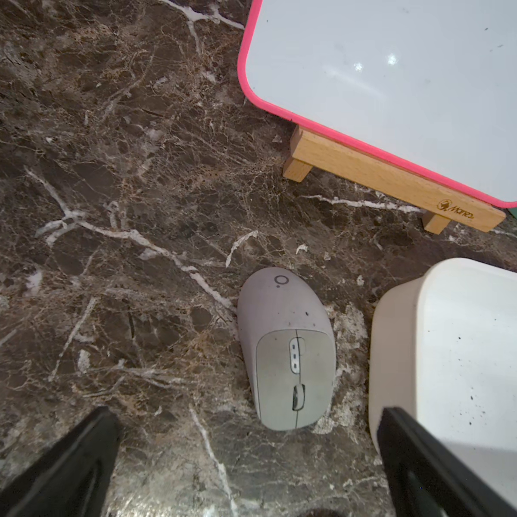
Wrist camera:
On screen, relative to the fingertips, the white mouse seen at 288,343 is higher.
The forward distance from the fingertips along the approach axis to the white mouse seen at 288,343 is 8 centimetres.
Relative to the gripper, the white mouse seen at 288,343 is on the right.
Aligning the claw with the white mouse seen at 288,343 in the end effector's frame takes 3 centimetres right and 5 centimetres down.
